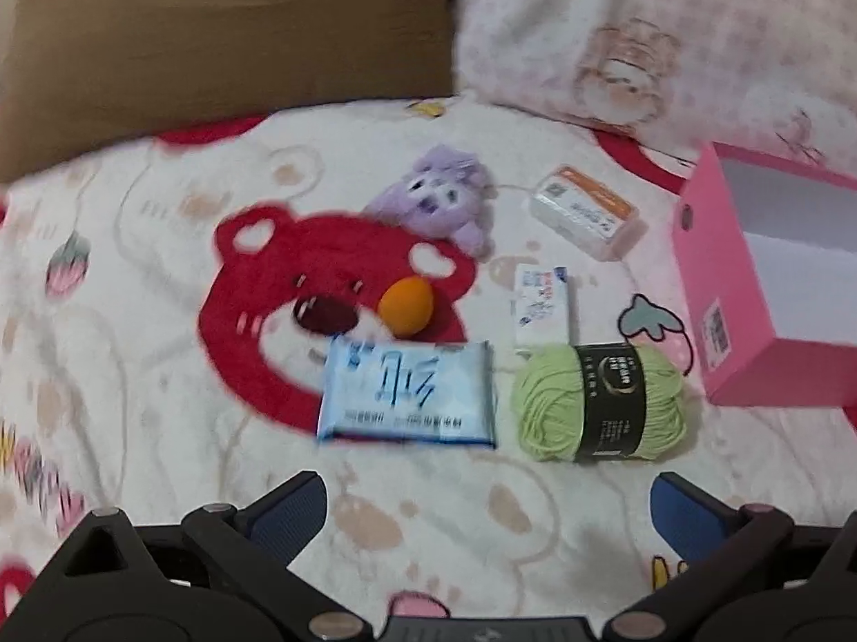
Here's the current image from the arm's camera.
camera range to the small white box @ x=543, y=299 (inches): 16
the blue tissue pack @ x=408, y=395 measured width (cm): 7
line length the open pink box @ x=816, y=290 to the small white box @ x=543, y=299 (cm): 31
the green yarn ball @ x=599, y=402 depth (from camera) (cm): 31
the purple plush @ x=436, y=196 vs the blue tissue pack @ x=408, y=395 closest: blue tissue pack
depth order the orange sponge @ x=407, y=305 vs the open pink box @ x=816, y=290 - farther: open pink box
